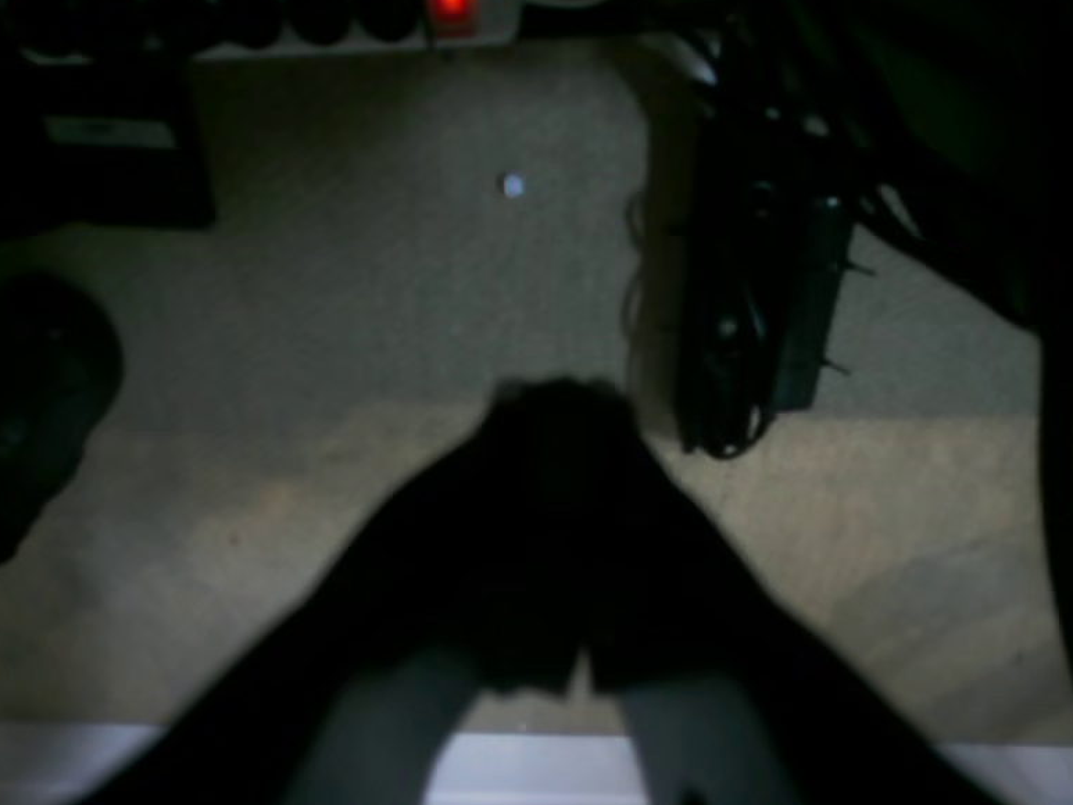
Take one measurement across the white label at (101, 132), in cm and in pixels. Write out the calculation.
Physical span ≈ 9.5 cm
Edge pixels: (46, 130), (173, 135)
Span in pixels = sqrt((173 - 46)^2 + (135 - 130)^2) = 127 px
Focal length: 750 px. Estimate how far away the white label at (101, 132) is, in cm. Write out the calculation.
Depth = focal length * physical span / span in pixels = 750 * 9.5 / 127 = 56.1 cm
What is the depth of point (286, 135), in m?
0.580
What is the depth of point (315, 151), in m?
0.587
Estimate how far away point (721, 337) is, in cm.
62.3
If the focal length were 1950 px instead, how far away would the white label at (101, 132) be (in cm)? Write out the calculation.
Depth = focal length * physical span / span in pixels = 1950 * 9.5 / 127 = 145.9 cm
